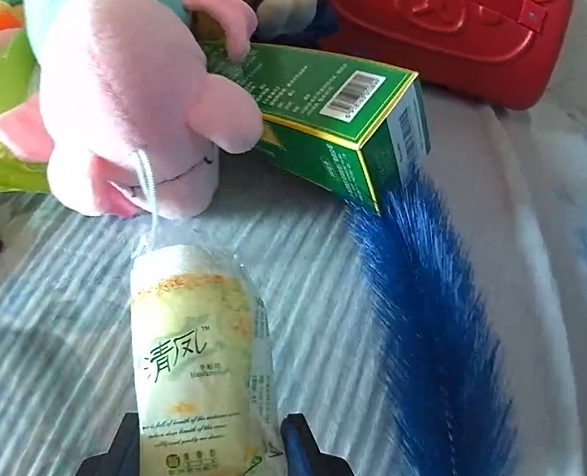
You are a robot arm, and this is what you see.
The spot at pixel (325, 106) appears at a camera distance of 21 centimeters.
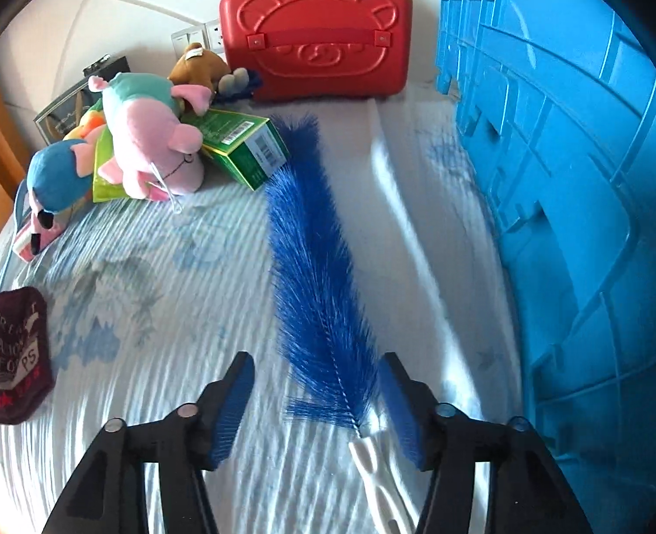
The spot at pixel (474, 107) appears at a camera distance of 17 centimeters.
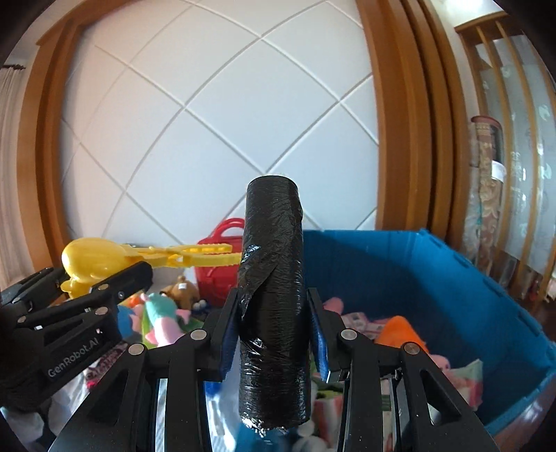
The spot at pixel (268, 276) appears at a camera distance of 10 centimeters.
